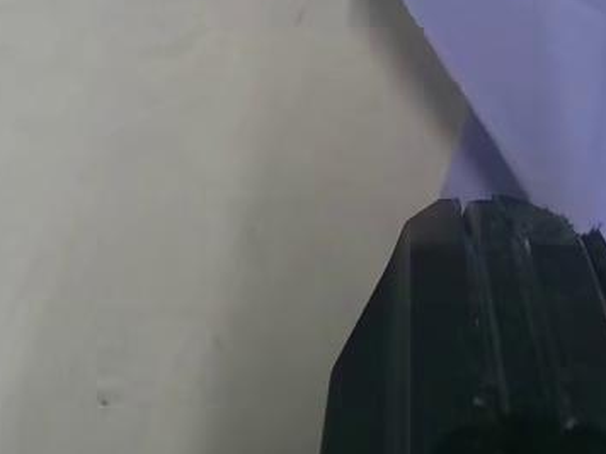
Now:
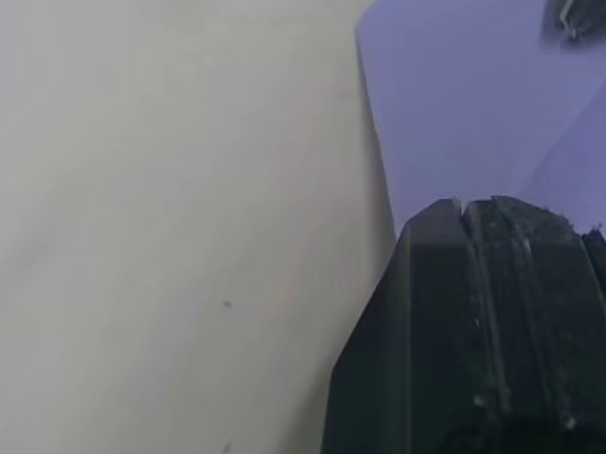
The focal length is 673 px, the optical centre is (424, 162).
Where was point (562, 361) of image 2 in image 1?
on the gripper
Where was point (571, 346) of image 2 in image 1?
on the gripper
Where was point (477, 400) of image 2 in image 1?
on the gripper
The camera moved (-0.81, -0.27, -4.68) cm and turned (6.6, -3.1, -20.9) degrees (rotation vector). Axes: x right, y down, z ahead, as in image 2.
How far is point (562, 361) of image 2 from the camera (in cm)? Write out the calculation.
Match in image 1: it moves with the camera, so can't triangulate
Depth by eye ≈ 5.9 cm
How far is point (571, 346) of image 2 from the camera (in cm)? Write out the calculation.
Match in image 1: it moves with the camera, so can't triangulate
Depth by eye ≈ 6.0 cm
